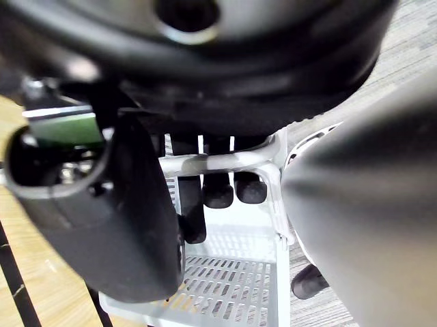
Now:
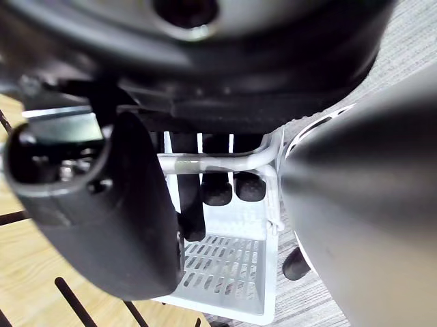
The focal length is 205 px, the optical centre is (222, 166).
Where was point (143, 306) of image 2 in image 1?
hidden
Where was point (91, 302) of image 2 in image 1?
hidden
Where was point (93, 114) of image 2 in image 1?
moved
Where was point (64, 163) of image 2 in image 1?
moved
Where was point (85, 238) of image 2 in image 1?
on the gripper
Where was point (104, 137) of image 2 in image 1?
moved
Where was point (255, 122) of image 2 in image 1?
on the gripper
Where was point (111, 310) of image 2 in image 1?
hidden
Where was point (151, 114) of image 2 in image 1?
on the gripper
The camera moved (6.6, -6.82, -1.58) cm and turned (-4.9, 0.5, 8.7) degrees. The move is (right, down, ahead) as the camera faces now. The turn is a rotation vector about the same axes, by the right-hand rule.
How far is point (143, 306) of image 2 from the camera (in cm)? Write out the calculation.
Match in image 1: hidden, so can't triangulate
Depth ≈ 44.8 cm
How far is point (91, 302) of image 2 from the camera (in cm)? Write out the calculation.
Match in image 1: hidden, so can't triangulate
Depth ≈ 36.8 cm
